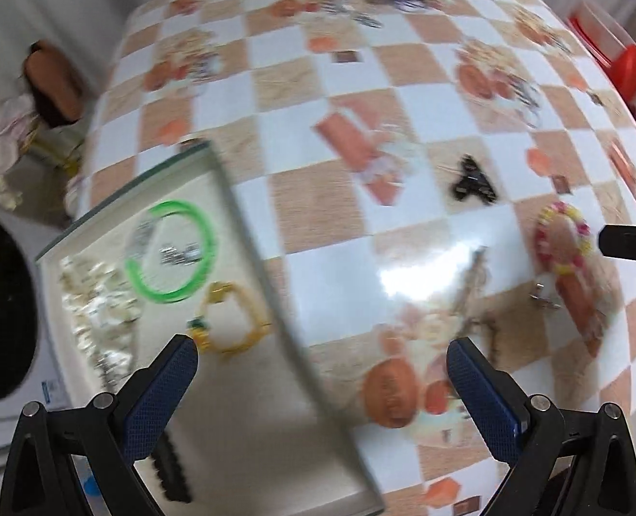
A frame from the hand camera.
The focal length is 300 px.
the depth at the spot at pixel (155, 316)? Roughly is fine. Answer: 0.20 meters
the depth at the spot at pixel (385, 148)? Roughly is fine. Answer: 0.22 meters
the depth at the spot at pixel (420, 444)? Roughly is fine. Answer: 0.18 meters
the depth at the spot at pixel (82, 254)? Roughly is fine. Answer: 0.22 meters
the depth at the spot at pixel (492, 436)? Roughly is fine. Answer: 0.06 meters
the depth at the spot at pixel (404, 18)? Roughly is fine. Answer: 0.26 meters
Estimate depth: the spot at pixel (495, 463). Roughly is fine. Answer: 0.17 meters
Determine the distance from the spot at pixel (420, 444) to the spot at pixel (155, 316). Roughly is fine. Answer: 0.22 meters
